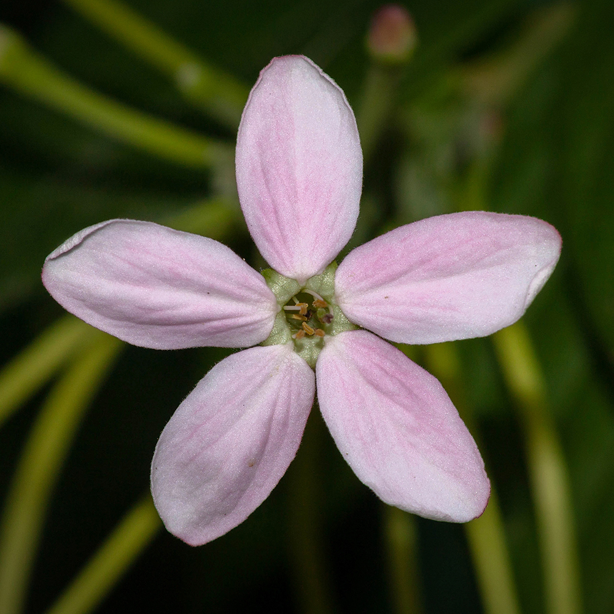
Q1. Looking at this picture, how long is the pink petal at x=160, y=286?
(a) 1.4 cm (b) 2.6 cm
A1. a

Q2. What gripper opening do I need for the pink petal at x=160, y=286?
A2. 0.7 cm

